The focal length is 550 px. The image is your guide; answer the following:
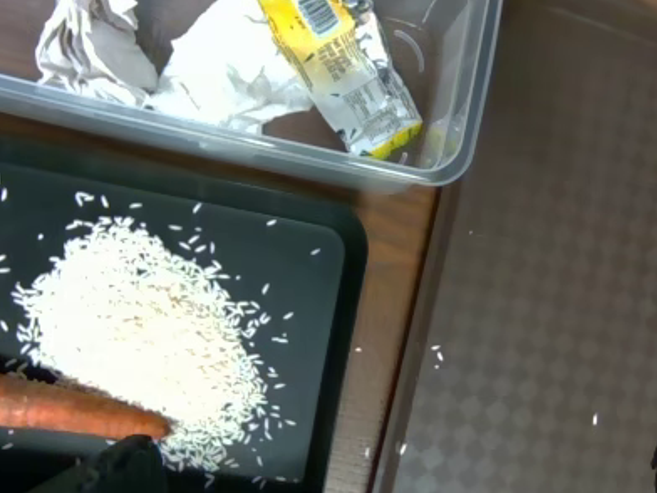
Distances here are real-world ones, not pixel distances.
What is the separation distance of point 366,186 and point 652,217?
19.9 cm

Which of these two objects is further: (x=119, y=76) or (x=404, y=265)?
(x=404, y=265)

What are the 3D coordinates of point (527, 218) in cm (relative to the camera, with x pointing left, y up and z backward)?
(-13.1, 1.8, -34.5)

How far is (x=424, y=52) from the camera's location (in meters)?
0.350

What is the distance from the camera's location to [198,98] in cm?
32.5

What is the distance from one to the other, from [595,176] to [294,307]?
0.218 metres

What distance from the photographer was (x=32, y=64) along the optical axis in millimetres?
343

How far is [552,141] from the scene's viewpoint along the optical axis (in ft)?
1.147

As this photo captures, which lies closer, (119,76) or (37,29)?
(119,76)

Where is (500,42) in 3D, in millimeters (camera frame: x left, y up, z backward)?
(-115, 136, -354)

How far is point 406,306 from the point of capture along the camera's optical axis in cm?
34.0

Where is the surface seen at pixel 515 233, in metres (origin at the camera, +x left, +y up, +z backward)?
(-0.122, 0.008, -0.344)

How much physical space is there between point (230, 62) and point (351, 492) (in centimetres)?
26.4

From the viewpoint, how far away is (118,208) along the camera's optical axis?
338 millimetres

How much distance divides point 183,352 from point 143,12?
0.669 feet

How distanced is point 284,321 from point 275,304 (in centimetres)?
1.1

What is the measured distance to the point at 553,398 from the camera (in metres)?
0.336

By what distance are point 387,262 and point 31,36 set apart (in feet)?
0.806

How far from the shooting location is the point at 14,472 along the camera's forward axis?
32.5 cm

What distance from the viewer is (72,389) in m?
0.328

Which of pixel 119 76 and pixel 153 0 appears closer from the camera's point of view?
pixel 119 76
